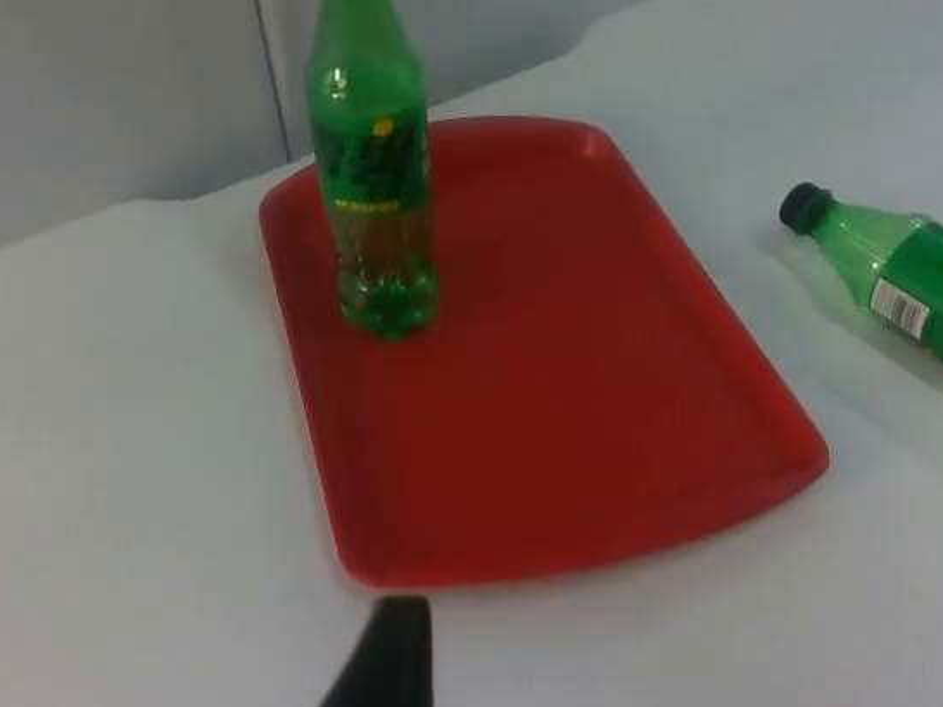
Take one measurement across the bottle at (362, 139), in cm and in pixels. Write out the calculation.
Actual size ≈ 5.7 cm
Opposite edges: (315, 143), (425, 136)
Size in pixels = √((425 - 315)² + (143 - 136)²) = 110 px
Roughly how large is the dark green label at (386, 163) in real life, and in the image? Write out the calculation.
Actual size ≈ 5.8 cm
Opposite edges: (319, 172), (427, 158)
Size in pixels = √((427 - 319)² + (172 - 158)²) = 109 px
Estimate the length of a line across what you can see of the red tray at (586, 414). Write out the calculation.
Actual size ≈ 25.6 cm
Opposite edges: (303, 395), (721, 296)
Size in pixels = √((721 - 303)² + (395 - 296)²) = 430 px
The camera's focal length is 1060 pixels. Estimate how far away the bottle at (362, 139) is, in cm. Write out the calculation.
Distance = focal length · actual size / size in pixels = 1060 · 5.7 / 110 = 54.9 cm
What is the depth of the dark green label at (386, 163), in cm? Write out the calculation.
Distance = focal length · actual size / size in pixels = 1060 · 5.8 / 109 = 56.4 cm
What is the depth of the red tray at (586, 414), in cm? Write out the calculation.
Distance = focal length · actual size / size in pixels = 1060 · 25.6 / 430 = 63.1 cm
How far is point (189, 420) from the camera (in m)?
0.609
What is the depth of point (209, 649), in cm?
50.2
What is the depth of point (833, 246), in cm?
63.4
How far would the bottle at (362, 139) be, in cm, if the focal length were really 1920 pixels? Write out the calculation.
Distance = focal length · actual size / size in pixels = 1920 · 5.7 / 110 = 99.5 cm
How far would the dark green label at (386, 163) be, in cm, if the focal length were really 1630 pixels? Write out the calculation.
Distance = focal length · actual size / size in pixels = 1630 · 5.8 / 109 = 86.7 cm
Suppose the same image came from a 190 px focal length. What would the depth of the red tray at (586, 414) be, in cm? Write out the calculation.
Distance = focal length · actual size / size in pixels = 190 · 25.6 / 430 = 11.3 cm
